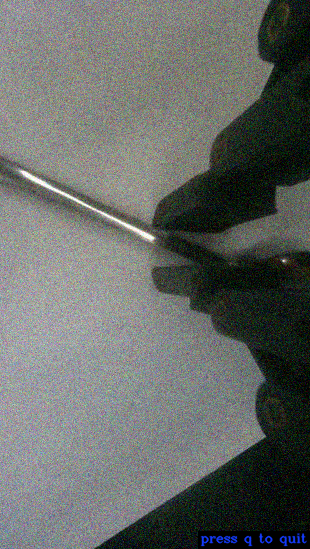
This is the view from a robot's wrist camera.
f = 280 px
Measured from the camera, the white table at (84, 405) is 0.11m away.
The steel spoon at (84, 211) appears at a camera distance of 0.11m.
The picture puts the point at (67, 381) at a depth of 0.11m.
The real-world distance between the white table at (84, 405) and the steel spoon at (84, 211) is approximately 0.08m.
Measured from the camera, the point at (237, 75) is 0.11m away.
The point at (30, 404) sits 0.11m from the camera.
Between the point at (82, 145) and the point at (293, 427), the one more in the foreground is the point at (293, 427).
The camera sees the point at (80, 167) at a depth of 0.11m.
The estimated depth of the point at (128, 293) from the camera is 0.11m.
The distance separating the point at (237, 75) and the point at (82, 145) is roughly 0.07m.
